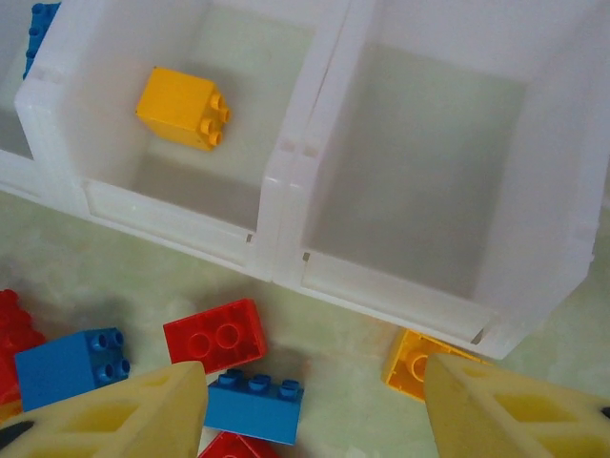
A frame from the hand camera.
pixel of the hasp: No hasp visible.
blue brick position in the image: (x=253, y=405)
red brick visible: Yes.
